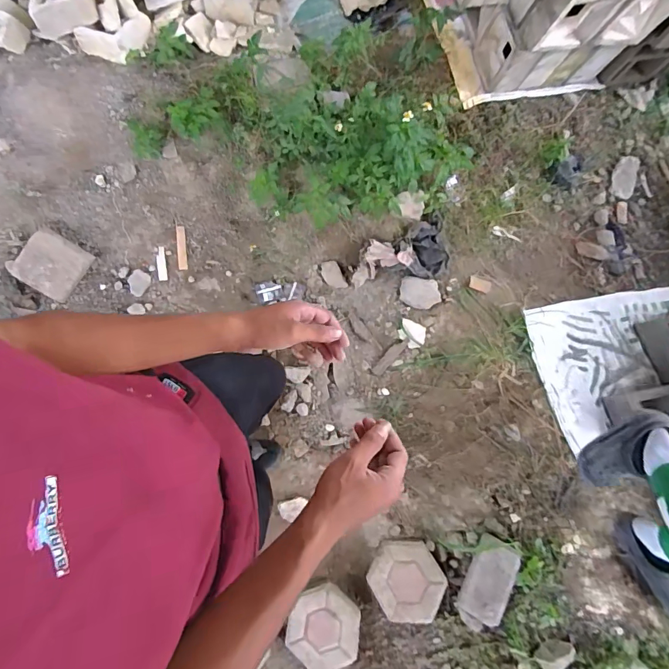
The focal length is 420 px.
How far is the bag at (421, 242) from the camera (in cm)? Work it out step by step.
Edge pixels: (432, 214), (432, 278)
Physical span: about 22.3 cm
Span in the image = 278 - 214 = 64 px
Depth = focal length * physical span / span in the image = 420 * 22.3 / 64 = 146.3 cm
